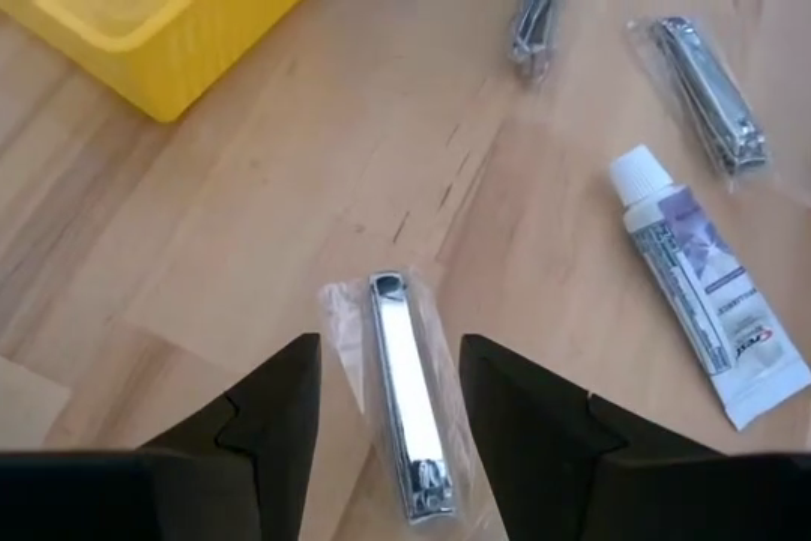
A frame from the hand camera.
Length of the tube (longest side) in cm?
10.3 cm.

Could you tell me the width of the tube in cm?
2.8 cm.

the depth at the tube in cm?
16.7 cm.

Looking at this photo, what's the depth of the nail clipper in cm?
15.1 cm.

